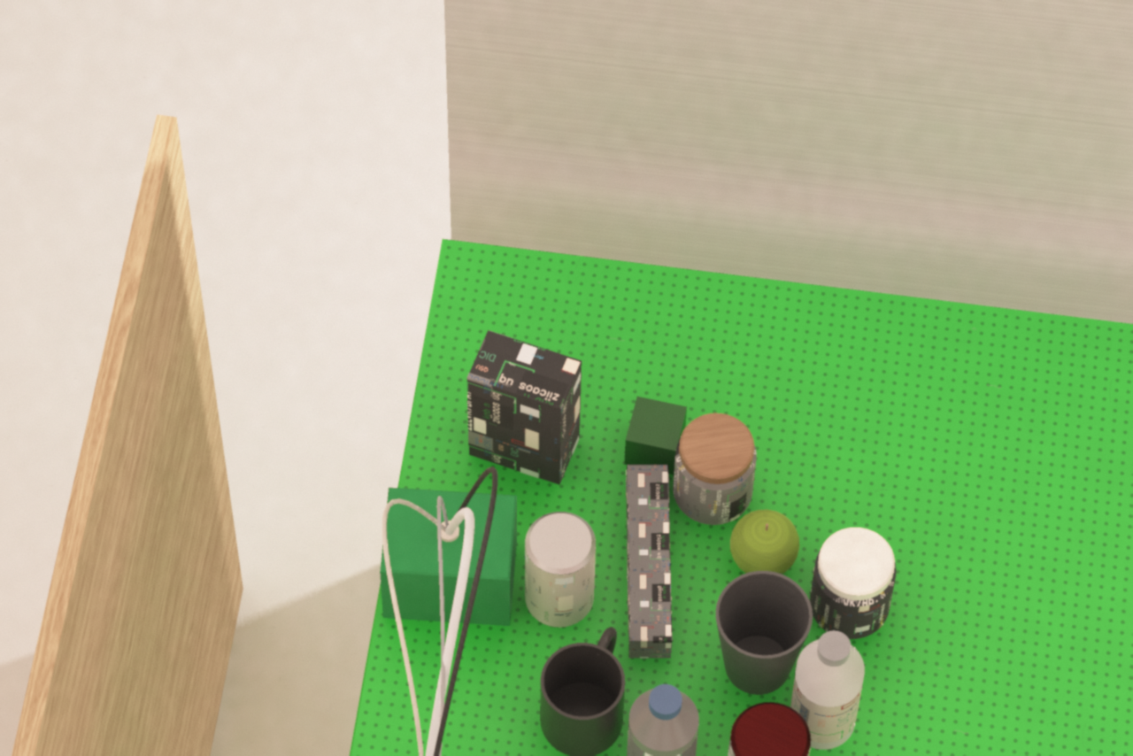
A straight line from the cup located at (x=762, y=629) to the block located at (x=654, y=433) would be 0.7 ft long.
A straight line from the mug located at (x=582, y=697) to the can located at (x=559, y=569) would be 0.5 ft long.
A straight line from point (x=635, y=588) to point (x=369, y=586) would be 3.6 ft long.
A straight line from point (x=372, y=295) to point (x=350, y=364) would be 0.3 ft long.
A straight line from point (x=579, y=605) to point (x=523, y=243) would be 1.9 ft long.
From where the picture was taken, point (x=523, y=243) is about 13.5 ft away.
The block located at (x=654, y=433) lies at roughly 12.3 ft from the camera.
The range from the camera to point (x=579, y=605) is 12.0 ft.
